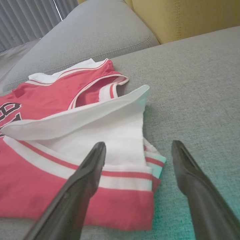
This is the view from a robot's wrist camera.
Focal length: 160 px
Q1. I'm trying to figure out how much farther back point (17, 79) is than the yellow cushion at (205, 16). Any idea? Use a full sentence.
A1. Point (17, 79) is farther from the camera than the yellow cushion at (205, 16) by 15.9 centimetres.

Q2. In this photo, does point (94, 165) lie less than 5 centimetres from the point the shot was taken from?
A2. no

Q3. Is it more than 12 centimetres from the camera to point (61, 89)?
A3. yes

